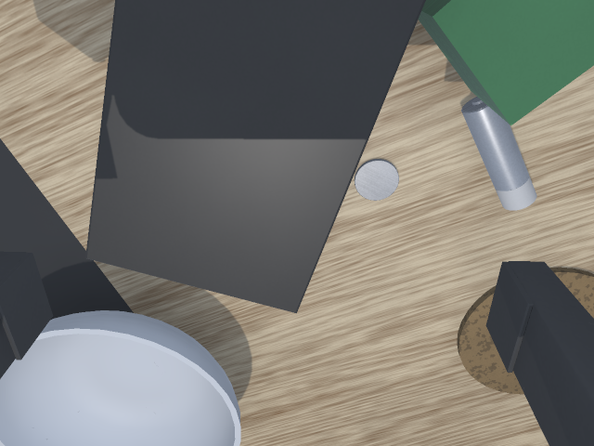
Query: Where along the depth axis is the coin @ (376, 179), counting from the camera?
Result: 21.0 cm.
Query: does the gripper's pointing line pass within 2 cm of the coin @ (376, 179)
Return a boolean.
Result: False
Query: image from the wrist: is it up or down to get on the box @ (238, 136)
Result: Up.
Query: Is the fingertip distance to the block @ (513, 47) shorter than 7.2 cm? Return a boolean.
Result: False
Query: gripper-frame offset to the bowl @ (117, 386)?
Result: 10.1 cm left, 15.3 cm down, 10.5 cm forward.
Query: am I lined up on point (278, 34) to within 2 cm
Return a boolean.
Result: False
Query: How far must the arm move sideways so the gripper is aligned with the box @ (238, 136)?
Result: 1.2 cm left.
